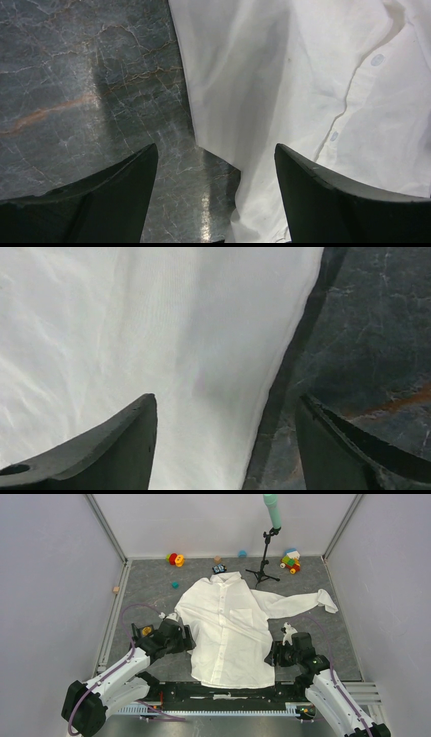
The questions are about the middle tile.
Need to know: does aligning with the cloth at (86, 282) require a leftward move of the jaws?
Yes
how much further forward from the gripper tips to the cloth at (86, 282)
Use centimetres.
6.7 centimetres
